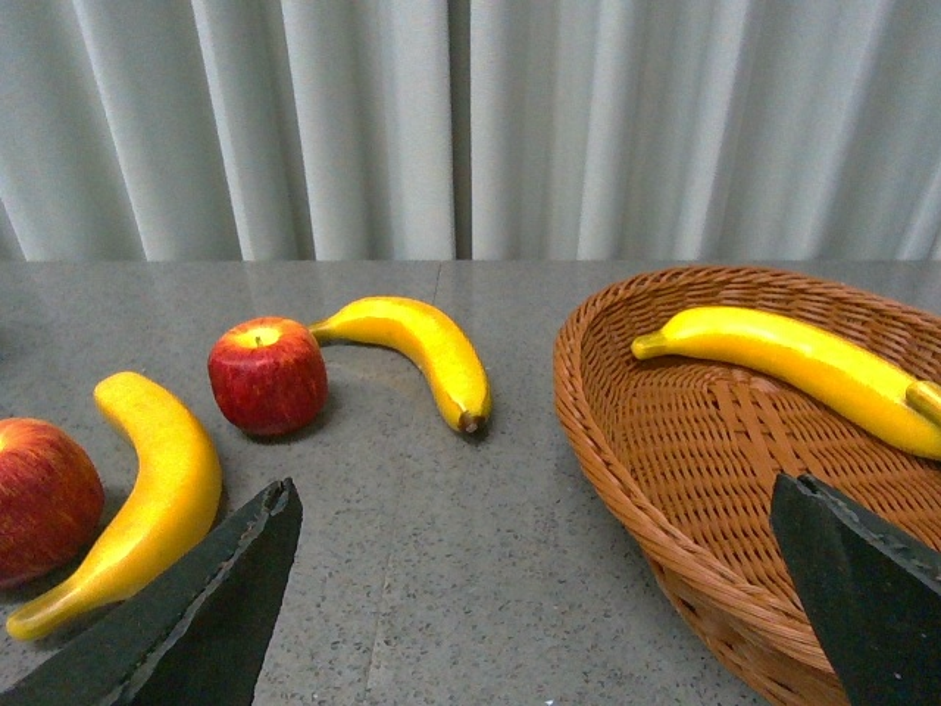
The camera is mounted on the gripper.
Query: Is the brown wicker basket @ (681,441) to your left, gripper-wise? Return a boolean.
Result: false
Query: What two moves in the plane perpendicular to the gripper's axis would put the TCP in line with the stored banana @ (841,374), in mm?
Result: right 215, down 114
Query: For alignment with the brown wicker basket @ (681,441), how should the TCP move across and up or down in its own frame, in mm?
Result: right 114, down 142
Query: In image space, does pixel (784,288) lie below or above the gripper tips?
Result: above
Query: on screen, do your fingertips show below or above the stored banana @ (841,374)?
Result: below
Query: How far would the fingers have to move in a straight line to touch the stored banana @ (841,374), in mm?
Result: 332
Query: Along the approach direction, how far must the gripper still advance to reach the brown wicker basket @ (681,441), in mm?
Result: 196
